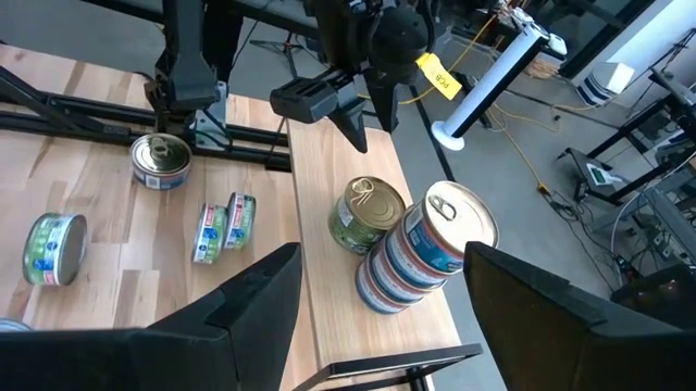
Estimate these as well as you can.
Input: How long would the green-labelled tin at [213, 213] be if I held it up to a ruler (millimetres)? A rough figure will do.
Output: 81mm
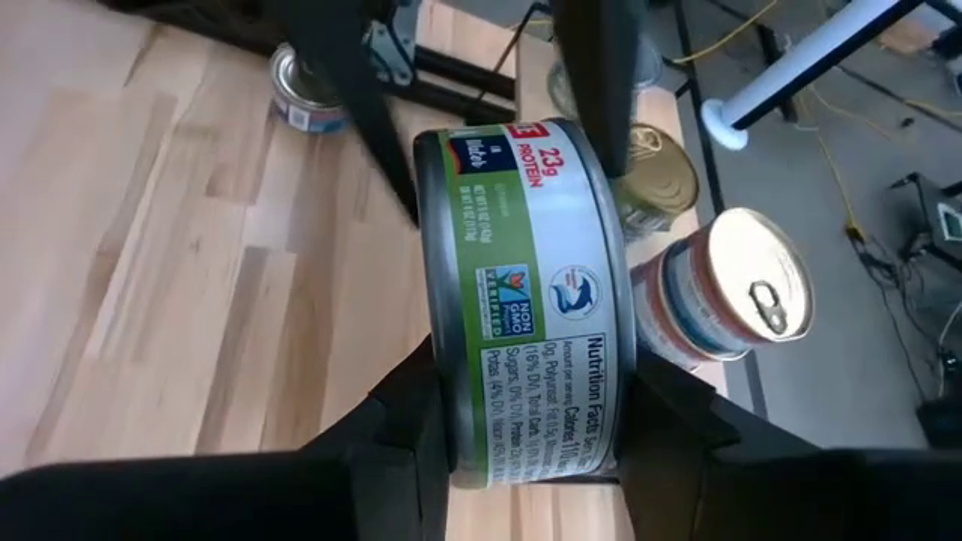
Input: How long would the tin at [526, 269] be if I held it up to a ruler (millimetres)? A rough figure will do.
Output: 70mm
